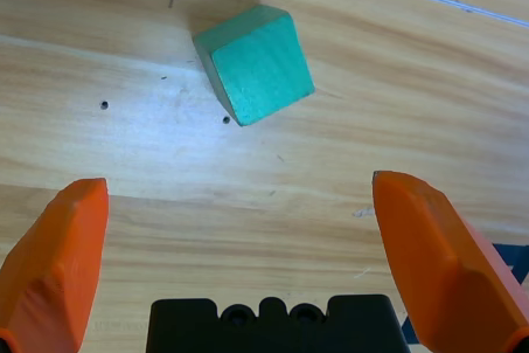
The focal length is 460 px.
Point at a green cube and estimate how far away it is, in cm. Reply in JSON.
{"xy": [251, 54], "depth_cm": 20.4}
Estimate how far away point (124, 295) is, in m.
0.293
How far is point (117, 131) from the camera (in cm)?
24.7
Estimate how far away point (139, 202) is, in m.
0.268
